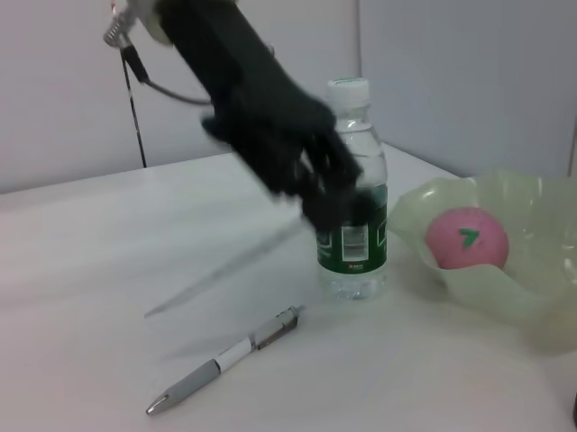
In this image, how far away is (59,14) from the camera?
71.0 cm

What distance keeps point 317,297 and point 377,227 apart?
0.08 m

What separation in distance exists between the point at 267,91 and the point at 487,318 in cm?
24.5

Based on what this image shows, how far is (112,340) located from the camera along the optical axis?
1.407ft

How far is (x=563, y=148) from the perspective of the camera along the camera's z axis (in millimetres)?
553

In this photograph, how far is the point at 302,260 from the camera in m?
0.53

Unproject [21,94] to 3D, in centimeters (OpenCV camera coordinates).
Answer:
(-35.8, -16.2, 72.2)

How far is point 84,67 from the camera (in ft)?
2.44

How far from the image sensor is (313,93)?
87.1 cm

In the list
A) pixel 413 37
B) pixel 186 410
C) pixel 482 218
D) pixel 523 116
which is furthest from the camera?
pixel 413 37

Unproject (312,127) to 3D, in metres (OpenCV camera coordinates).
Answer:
(0.011, -0.056, 0.336)

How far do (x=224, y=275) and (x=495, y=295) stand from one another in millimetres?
240

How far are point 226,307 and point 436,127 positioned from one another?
41.4 cm

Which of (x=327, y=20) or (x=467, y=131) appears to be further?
(x=327, y=20)

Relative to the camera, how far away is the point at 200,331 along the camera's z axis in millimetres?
431

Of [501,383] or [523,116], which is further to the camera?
[523,116]

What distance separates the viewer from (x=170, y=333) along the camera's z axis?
1.413ft

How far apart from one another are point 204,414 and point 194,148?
55.9cm

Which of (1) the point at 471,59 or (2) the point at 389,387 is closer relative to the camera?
(2) the point at 389,387

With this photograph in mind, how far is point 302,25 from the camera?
2.698 feet

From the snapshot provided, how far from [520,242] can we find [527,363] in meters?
0.17

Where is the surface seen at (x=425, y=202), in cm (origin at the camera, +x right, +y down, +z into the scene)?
(12.5, -1.4, 52.3)

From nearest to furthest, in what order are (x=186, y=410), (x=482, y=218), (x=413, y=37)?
1. (x=186, y=410)
2. (x=482, y=218)
3. (x=413, y=37)
